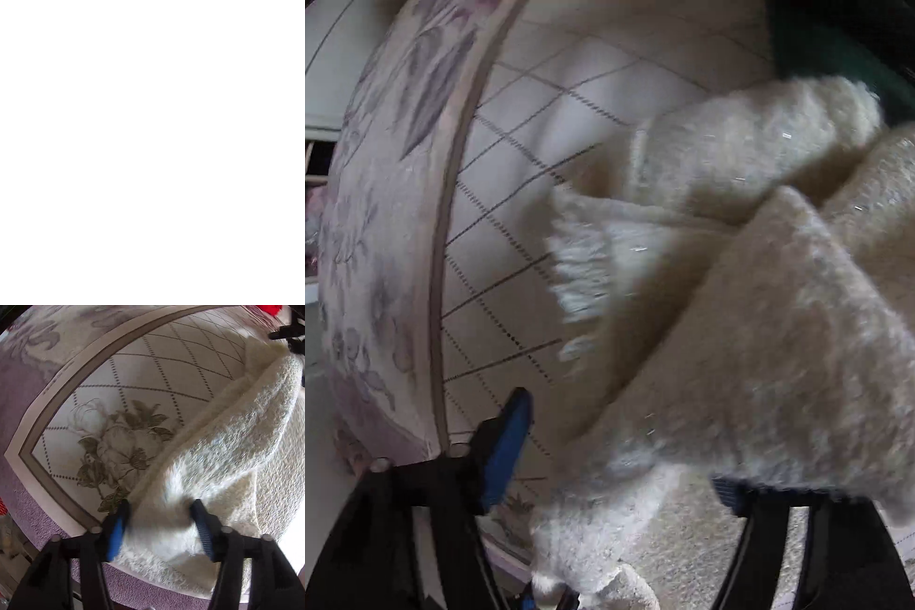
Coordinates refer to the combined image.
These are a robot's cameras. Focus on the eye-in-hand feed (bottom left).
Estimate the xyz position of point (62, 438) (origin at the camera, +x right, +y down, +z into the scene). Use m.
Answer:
(-0.089, -0.019, 0.122)

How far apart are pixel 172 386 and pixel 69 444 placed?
11.9 centimetres

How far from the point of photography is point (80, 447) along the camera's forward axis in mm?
123

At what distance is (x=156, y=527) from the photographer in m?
0.098

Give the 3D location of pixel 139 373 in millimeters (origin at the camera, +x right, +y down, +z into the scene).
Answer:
(-15, -93, 140)

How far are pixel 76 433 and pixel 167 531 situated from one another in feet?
0.384

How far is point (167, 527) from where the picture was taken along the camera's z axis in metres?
0.098

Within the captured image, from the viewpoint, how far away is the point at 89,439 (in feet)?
0.409

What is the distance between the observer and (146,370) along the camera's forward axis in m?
0.142

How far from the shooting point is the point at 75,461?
12.1cm

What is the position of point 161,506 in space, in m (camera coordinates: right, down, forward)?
(0.006, 0.034, 0.098)

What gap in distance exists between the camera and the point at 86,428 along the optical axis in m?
0.125

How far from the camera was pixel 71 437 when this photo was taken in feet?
0.403

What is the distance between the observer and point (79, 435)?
4.88 inches
